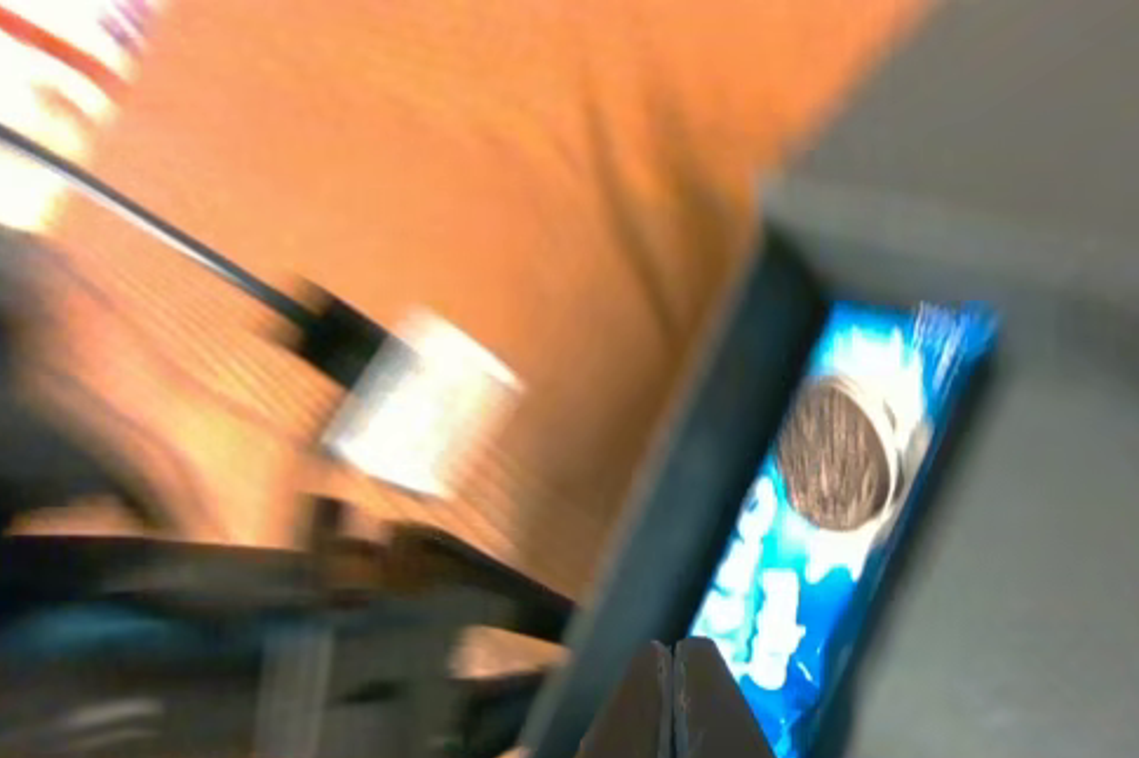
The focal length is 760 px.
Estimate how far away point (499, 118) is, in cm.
38.2
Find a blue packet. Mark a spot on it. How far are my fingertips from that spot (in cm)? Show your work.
Where the fingertips would meet: at (660, 699), depth ≈ 9.5 cm
Blue packet: at (827, 501), depth ≈ 21.2 cm
Ahead = object depth − fingertip depth = 21.2 − 9.5 = 11.7 cm
Right of the fingertips ≈ 4.6 cm
Down from the fingertips ≈ -1.2 cm
Total distance = √(ahead² + right² + down²) = √(11.7² + 4.6² + (-1.2)²) = 12.6 cm
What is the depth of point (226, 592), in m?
0.178
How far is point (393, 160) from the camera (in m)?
0.415
